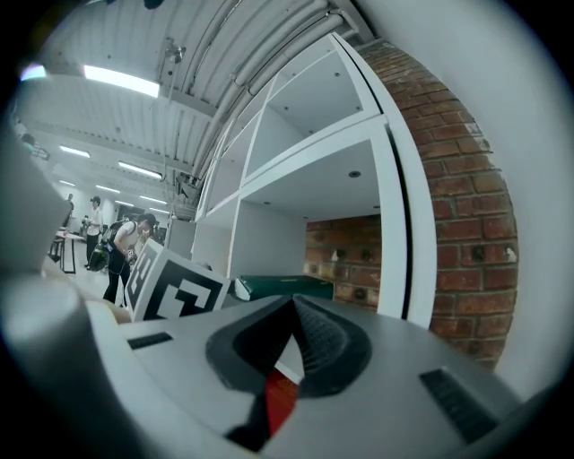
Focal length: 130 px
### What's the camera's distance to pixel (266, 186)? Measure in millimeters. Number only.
215

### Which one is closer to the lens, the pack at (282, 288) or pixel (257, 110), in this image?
pack at (282, 288)

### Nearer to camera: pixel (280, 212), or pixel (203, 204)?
pixel (280, 212)

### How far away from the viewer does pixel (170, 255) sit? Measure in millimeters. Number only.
83

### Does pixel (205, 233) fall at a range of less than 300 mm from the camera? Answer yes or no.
No

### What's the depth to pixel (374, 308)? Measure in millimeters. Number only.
304

